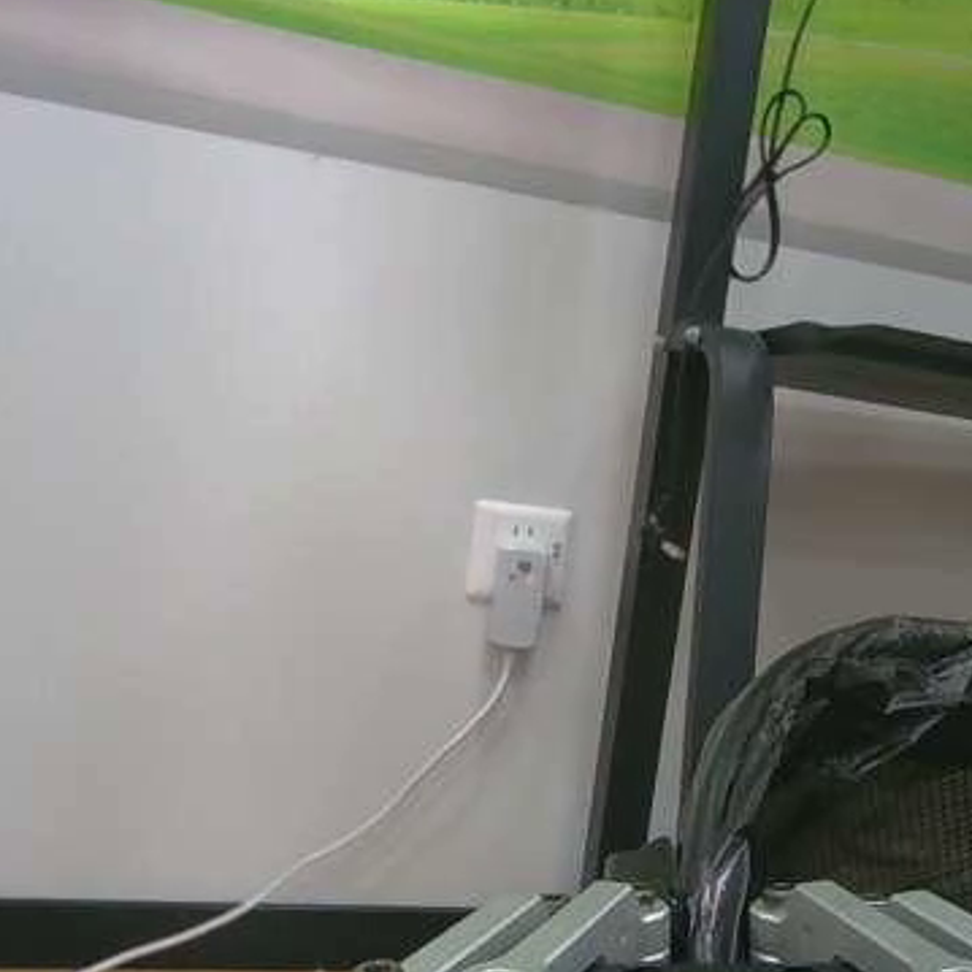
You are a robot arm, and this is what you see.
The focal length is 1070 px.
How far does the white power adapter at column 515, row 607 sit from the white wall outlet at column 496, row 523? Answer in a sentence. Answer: The white power adapter at column 515, row 607 lies at a distance from the white wall outlet at column 496, row 523 of about 3.0 inches.
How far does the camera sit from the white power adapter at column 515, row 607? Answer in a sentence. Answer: The camera's distance to the white power adapter at column 515, row 607 comes out to 35.7 inches.
